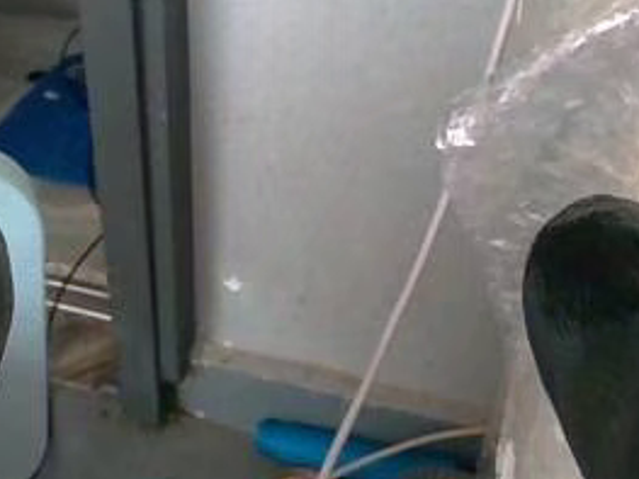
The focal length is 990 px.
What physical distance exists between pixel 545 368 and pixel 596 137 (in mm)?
115

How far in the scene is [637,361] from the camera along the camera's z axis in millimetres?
81

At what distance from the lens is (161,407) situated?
1.029 meters

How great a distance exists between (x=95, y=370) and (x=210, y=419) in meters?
0.140

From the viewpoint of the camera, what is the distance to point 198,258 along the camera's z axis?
979mm

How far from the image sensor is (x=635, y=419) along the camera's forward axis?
3.26 inches

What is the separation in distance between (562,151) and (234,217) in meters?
0.736

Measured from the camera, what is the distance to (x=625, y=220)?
0.101 meters

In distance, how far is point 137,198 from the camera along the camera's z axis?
882 mm

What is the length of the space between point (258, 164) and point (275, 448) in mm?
301

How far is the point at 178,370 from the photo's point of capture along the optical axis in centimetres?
101.4

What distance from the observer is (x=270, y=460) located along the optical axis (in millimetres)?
1013

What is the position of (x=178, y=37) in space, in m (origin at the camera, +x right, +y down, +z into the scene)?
(-0.119, -0.169, 0.816)

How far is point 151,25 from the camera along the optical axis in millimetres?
791

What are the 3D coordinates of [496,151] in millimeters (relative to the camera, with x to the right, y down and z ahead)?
(38, -19, 222)

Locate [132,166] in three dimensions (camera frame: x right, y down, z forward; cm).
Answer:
(-16.7, -6.5, 86.4)
